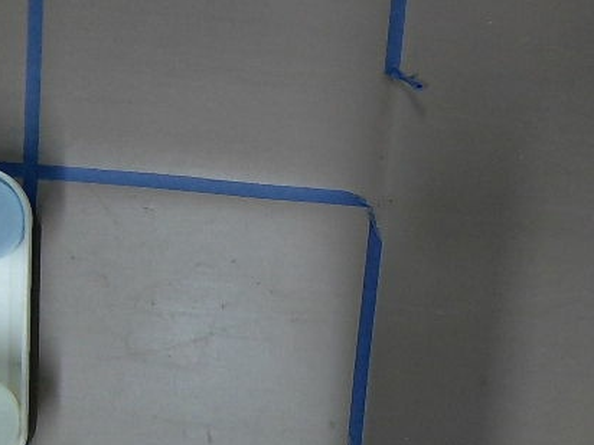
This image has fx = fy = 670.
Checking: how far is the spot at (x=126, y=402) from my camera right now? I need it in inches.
I'd estimate 19.0 inches.
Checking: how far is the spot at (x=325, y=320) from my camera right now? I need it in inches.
I'd estimate 18.3 inches.
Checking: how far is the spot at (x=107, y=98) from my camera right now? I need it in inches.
I'd estimate 18.1 inches.
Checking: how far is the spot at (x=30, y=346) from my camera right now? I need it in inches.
I'd estimate 19.1 inches.
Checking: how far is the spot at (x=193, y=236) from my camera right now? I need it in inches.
I'd estimate 18.4 inches.
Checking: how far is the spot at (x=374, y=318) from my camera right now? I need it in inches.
I'd estimate 18.2 inches.
